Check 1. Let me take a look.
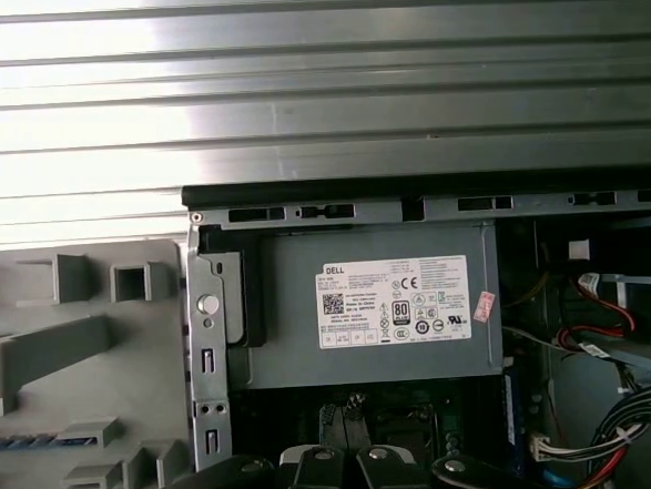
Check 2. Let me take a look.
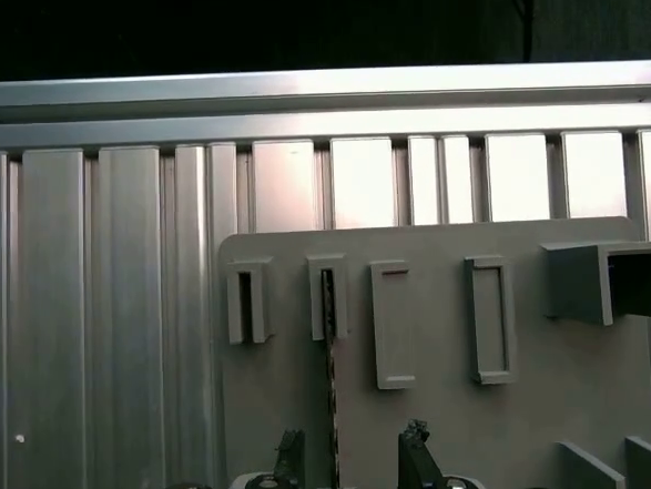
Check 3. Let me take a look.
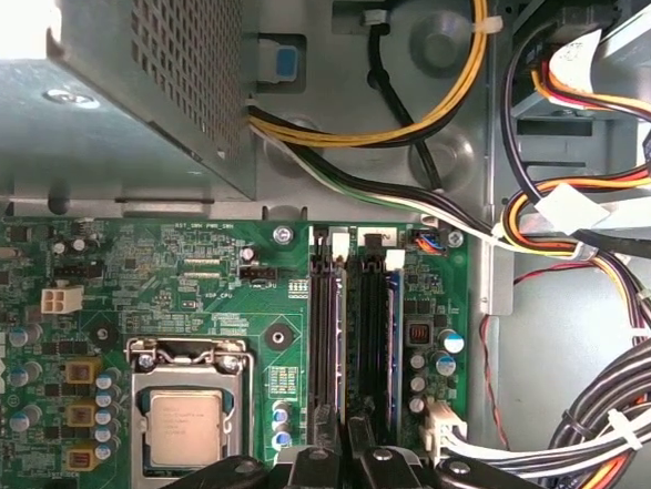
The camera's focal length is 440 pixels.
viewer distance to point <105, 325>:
183 millimeters
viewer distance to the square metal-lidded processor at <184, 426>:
178 millimeters
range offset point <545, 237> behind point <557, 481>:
26 millimeters
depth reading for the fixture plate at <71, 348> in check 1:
306 millimeters
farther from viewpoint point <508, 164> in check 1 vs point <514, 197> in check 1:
Point <508, 164> in check 1
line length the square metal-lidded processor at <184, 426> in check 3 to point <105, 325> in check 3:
54 millimeters
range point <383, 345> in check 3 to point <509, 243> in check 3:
64 millimeters
